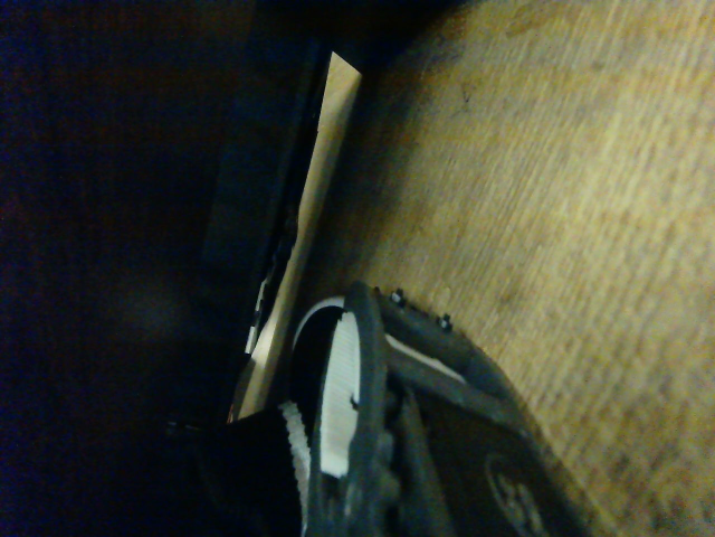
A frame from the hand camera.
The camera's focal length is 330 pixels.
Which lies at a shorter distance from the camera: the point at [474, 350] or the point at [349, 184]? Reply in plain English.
the point at [474, 350]
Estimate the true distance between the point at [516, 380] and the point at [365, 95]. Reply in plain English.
Roughly 23.1 centimetres in a straight line.
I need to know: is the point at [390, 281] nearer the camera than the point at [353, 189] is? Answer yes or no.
Yes.
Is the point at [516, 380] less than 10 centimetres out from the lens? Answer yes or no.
Yes.
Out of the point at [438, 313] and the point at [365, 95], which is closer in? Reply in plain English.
I'd say the point at [438, 313].
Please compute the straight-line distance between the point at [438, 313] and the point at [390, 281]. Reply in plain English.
roughly 3.6 centimetres
